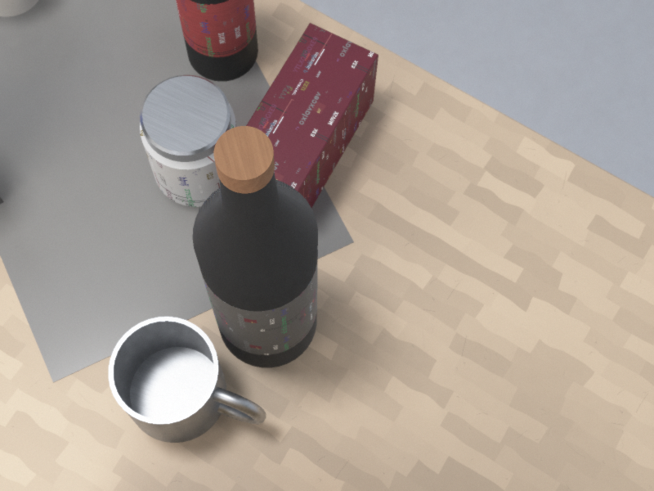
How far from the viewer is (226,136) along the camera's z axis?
1.743ft

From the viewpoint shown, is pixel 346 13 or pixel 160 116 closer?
pixel 160 116

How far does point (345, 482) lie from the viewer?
2.526 feet

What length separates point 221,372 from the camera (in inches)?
29.72

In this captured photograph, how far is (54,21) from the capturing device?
0.900m

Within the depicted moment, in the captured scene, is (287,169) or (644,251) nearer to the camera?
(287,169)

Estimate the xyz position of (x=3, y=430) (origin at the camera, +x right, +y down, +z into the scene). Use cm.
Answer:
(-24.0, 13.7, 78.0)

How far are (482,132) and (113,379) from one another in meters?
0.364

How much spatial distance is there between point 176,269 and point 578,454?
336 mm

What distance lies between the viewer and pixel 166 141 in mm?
754

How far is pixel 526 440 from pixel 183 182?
321mm

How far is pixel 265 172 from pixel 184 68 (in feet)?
1.271

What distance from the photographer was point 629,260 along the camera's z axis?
2.731 ft

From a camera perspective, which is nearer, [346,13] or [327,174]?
[327,174]

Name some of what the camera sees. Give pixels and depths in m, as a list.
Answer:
- jar [185,136]: 0.756 m
- mug [174,381]: 0.790 m

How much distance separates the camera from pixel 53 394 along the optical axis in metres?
0.790

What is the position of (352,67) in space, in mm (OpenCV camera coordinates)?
(20, -135, 800)

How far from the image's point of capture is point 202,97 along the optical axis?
0.767 metres
